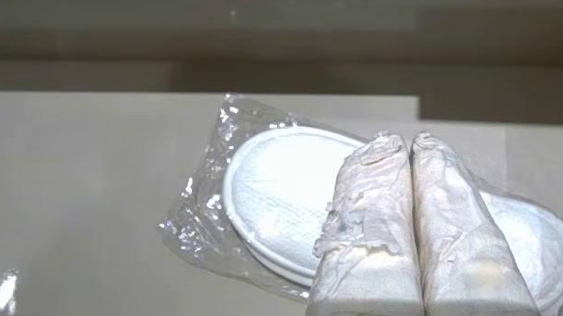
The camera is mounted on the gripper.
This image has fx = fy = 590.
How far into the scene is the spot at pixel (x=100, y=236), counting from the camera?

51.2 cm

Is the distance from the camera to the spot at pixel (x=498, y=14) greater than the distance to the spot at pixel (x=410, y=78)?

No

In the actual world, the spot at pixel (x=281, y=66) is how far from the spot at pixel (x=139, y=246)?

19.8 cm

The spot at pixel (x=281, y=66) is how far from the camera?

53.6 cm

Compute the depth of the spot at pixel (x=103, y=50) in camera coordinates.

54.1 cm

